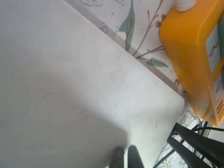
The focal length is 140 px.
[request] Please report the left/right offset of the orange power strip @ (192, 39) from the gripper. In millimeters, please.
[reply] right by 40 millimeters
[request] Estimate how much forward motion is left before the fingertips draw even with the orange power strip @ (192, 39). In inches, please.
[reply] 1.0 inches
